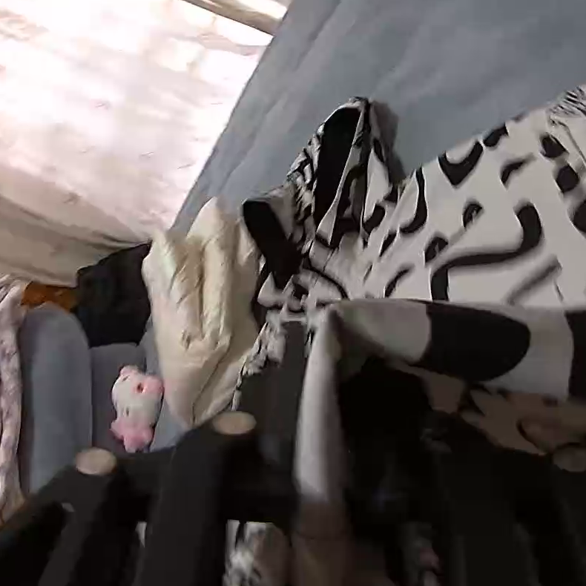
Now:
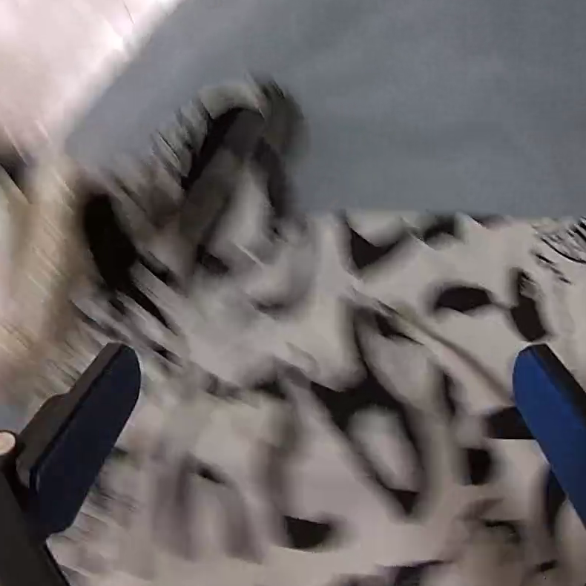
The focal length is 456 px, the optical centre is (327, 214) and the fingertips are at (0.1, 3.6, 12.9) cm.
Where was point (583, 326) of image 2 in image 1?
[584, 144]
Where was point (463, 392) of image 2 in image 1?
[535, 210]
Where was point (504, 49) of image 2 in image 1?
[504, 17]
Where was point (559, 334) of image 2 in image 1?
[574, 154]
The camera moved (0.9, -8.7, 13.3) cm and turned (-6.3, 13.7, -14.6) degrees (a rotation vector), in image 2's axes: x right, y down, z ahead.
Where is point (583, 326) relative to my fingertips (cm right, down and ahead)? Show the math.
Same point in image 1: (584, 144)
Lens distortion: too large to triangulate
Depth by eye ≈ 16.0 cm
Right of the camera ≈ 10.4 cm
Down from the camera ≈ 4.5 cm
Offset = (right, down, depth) - fingertips = (10.4, 4.5, 16.0) - (0.1, 3.6, 12.9) = (10.3, 0.9, 3.1) cm
Between the fingers? no
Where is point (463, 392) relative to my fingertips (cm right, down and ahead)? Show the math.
Same point in image 1: (535, 210)
Lens distortion: large, but it mostly cancels out here
Corrected for the turn = (535, 210) rotated by (6.3, -13.7, 14.6) degrees = (416, 198)
Disparity in y = 198 - 392 = -194 px
Pixels from centre = 198 - 214 = -16 px
Depth = (focal length · move down - pixels from centre · move ahead) / disparity = (456 · (-8.7) - (-16) · 13.3) / (-194) = (-3967.2 - (-212.8)) / (-194) = -3754.4 / (-194) = 19.4 cm
Right of the camera ≈ 6.3 cm
Down from the camera ≈ 8.3 cm
Offset = (right, down, depth) - fingertips = (6.3, 8.3, 19.4) - (0.1, 3.6, 12.9) = (6.2, 4.7, 6.5) cm
Between the fingers? no
